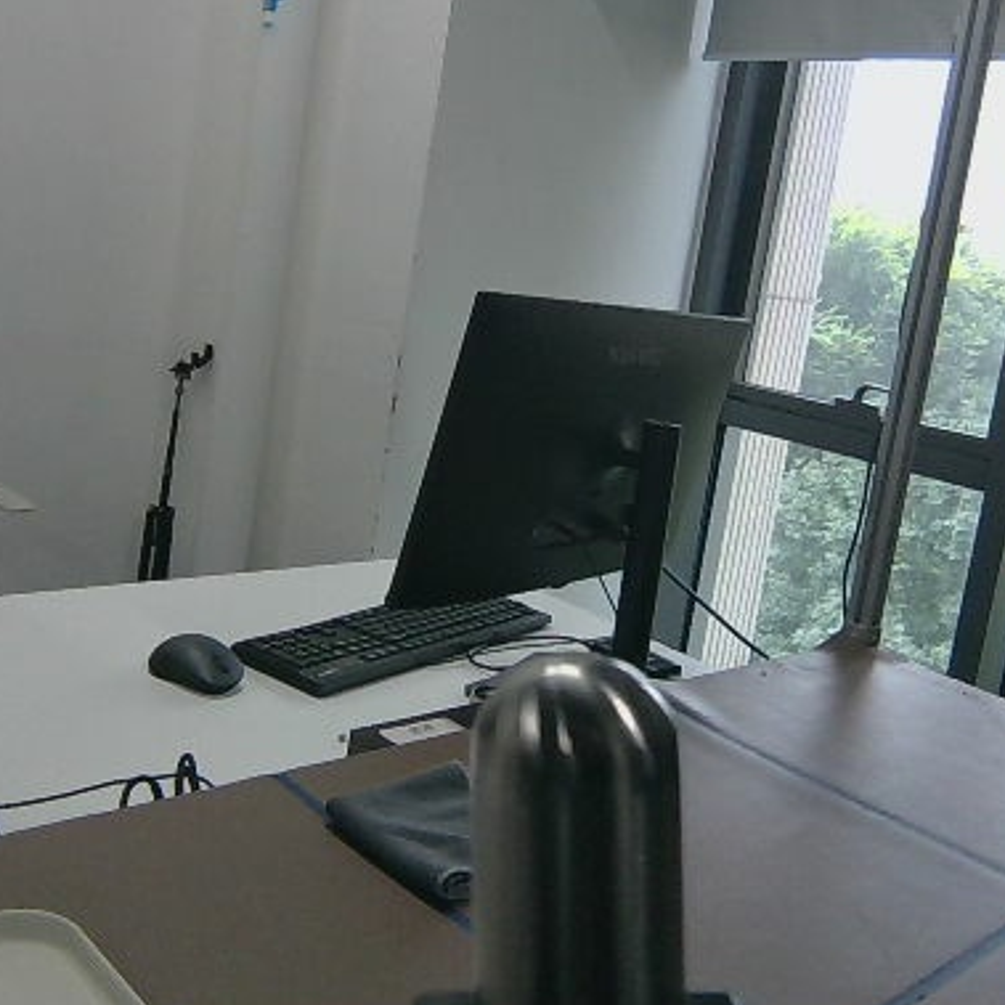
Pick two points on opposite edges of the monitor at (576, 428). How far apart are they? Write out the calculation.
Physical size ≈ 30.9 cm
Edge pixels: (535, 586), (608, 307)
Size in the image = √((608 − 535)² + (586 − 307)²) = 288 px
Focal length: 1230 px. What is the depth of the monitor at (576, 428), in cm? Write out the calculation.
Distance = focal length × physical size / size in the image = 1230 × 30.9 / 288 = 132.0 cm
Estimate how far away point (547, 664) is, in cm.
13.0
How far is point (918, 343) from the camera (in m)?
1.346
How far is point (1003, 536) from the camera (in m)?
2.651
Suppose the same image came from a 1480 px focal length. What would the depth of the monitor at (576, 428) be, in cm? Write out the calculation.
Distance = focal length × physical size / size in the image = 1480 × 30.9 / 288 = 158.8 cm
